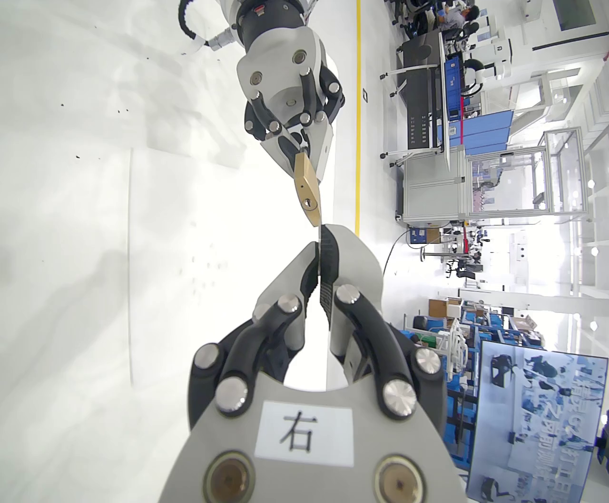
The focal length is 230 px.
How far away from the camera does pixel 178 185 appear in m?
0.303

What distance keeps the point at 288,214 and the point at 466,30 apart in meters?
4.485

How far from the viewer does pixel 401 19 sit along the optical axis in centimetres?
351.6

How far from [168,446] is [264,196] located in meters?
0.410

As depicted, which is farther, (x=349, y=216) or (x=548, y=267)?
(x=548, y=267)

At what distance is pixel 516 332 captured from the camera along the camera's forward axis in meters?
3.974

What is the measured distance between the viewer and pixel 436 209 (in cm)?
288.4

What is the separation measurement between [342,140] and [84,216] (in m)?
2.099

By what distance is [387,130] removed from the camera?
291.8 cm

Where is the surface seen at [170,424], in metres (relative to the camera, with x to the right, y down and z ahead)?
(-0.190, 0.256, 0.288)

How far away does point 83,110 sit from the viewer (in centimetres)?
22.2

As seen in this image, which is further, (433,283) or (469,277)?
(469,277)

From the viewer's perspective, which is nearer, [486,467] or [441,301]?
[486,467]

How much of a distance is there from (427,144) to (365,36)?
1432mm

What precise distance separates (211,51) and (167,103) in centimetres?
12.6

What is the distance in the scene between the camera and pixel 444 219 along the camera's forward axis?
2.835 metres

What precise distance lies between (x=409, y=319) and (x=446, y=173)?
240.2 cm

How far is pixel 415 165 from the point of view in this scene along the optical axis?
3.040 m

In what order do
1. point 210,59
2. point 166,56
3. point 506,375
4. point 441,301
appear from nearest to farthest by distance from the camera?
point 166,56 < point 210,59 < point 506,375 < point 441,301

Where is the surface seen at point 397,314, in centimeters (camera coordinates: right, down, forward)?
(132.8, 107.9, 326.2)

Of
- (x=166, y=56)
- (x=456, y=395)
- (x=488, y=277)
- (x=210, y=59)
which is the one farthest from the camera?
(x=488, y=277)

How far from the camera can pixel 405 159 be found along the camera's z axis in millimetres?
2923

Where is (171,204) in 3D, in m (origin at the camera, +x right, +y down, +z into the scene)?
(-0.181, -0.049, 0.297)
